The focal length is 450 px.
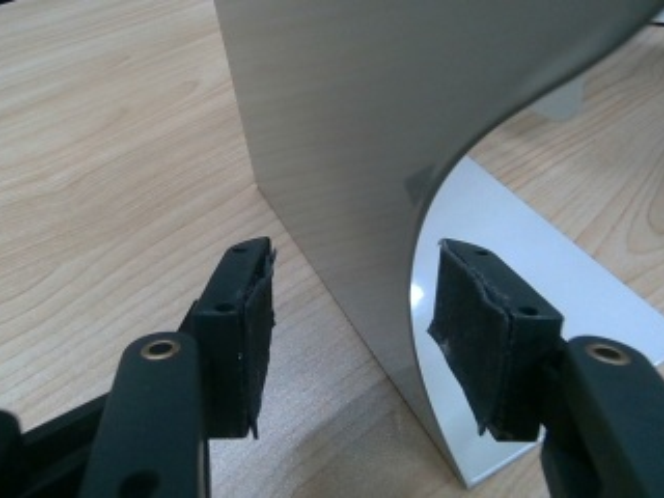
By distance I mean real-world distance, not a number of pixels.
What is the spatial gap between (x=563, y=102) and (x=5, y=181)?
26.8cm

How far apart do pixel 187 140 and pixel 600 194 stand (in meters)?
0.184

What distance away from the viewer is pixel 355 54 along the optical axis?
7.4 cm

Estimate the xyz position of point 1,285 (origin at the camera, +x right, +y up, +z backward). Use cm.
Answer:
(-12.6, -1.4, -16.4)

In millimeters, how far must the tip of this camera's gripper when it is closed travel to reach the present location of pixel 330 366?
38

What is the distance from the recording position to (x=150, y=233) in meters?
0.179

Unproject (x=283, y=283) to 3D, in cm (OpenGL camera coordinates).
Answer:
(-1.8, -1.2, -16.0)

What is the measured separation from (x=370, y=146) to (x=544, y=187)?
0.133m

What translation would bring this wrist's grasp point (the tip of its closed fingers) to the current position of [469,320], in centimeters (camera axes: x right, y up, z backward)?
(2.2, -0.6, 2.7)

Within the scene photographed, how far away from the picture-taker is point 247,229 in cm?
17.8

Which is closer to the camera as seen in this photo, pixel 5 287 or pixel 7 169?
pixel 5 287

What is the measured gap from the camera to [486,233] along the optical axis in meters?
0.171

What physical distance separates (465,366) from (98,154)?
0.660 feet

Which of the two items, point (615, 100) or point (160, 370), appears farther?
point (615, 100)

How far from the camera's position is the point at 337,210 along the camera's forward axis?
0.347 ft

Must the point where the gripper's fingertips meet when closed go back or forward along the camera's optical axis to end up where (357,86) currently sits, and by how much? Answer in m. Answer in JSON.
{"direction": "back", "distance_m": 0.036}

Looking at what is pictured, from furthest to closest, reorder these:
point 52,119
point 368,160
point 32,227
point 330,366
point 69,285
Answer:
1. point 52,119
2. point 32,227
3. point 69,285
4. point 330,366
5. point 368,160

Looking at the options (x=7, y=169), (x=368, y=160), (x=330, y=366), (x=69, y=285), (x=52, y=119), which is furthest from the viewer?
(x=52, y=119)

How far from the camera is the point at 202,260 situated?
0.169 meters

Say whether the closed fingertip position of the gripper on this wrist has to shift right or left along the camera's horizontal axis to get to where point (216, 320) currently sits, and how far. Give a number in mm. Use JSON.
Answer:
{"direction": "left", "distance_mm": 23}

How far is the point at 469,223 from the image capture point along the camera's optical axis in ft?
0.574

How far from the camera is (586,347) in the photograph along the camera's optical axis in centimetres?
7.0

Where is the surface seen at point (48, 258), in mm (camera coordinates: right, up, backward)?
(-112, -4, -172)

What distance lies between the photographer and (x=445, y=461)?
0.392 ft

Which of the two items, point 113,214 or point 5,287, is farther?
point 113,214

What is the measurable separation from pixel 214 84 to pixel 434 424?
21.7 centimetres

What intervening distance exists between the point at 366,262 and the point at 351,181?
1.9 centimetres
